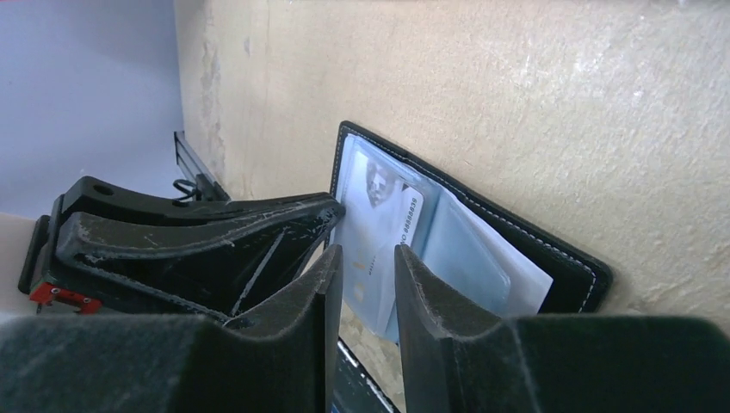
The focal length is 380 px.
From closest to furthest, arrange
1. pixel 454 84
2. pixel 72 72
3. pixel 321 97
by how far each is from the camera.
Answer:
1. pixel 454 84
2. pixel 321 97
3. pixel 72 72

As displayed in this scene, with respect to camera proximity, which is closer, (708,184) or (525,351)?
(525,351)

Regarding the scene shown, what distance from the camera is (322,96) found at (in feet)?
0.786

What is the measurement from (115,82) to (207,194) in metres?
0.283

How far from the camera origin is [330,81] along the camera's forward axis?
22.7 centimetres

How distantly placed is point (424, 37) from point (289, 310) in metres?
0.131

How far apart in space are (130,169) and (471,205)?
70.8cm

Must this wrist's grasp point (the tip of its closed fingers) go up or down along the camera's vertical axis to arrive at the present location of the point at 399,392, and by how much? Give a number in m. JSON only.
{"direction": "down", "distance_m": 0.090}

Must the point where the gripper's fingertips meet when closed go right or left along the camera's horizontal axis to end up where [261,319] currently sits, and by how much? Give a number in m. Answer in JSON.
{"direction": "left", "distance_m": 0.020}

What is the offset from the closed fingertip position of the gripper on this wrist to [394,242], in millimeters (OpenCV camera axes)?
(13, -1, 32)

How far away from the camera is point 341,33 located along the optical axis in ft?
0.691

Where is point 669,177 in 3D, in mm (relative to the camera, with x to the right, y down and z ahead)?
(78, -9, 97)

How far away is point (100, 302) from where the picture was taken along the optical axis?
135mm

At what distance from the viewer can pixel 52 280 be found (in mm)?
124

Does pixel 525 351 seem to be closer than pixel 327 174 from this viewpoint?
Yes

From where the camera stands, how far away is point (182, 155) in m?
0.670

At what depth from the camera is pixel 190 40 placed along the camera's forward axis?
1.673 ft

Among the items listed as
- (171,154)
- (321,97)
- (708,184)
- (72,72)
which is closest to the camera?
(708,184)

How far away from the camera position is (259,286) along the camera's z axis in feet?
0.627

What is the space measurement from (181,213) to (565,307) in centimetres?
16.5

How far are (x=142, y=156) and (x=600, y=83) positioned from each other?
742 millimetres

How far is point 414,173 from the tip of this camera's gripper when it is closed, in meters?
0.044

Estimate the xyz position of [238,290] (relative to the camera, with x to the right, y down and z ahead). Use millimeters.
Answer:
(-66, 38, 184)

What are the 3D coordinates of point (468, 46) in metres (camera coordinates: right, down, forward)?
(0.037, -0.064, 0.142)

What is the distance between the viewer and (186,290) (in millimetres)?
166

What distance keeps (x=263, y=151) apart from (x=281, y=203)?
160mm

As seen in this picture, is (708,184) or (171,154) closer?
(708,184)
